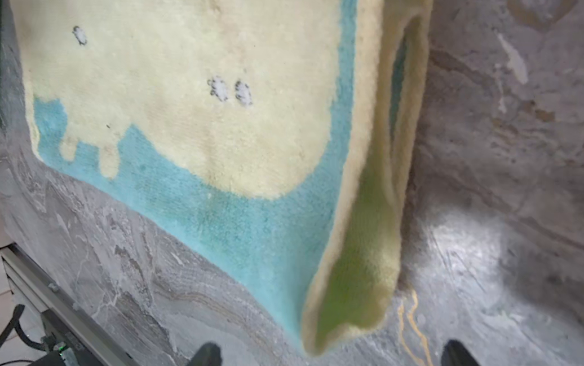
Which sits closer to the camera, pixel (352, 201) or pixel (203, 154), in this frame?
pixel (352, 201)

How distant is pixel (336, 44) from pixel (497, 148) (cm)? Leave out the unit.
5.0

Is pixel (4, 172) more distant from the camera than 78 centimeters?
No

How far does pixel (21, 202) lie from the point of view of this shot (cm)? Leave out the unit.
48.9

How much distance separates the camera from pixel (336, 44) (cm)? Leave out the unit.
9.3

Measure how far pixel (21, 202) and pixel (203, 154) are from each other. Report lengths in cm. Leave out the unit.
43.3

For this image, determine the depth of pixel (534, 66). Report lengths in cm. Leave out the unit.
8.4

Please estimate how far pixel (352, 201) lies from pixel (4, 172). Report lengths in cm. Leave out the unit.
55.0

